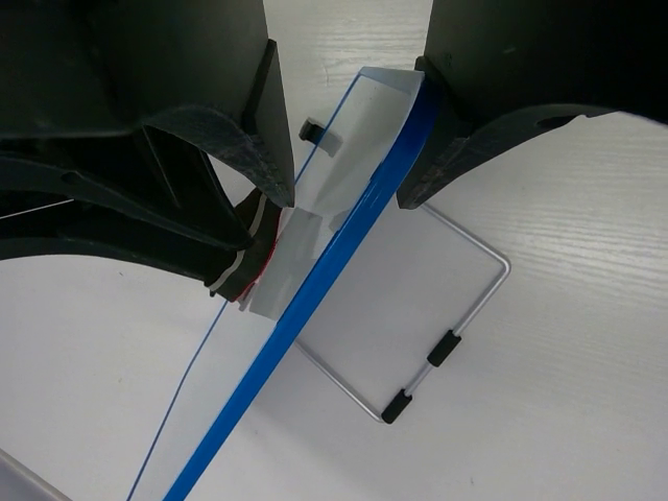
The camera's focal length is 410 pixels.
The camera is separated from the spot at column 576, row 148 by 23.3 cm.
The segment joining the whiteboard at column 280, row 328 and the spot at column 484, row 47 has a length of 7.7 cm.
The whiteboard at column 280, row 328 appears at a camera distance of 10.6 cm.
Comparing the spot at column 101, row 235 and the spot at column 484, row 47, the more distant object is the spot at column 101, row 235.
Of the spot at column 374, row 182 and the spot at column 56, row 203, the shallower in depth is the spot at column 374, row 182.
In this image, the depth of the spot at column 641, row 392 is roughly 23.1 cm.
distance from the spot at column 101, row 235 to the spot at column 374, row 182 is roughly 17.1 cm
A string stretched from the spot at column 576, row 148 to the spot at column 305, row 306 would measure 20.8 cm.
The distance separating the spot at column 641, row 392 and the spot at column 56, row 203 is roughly 33.5 cm.
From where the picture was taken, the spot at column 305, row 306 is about 10.3 cm away.
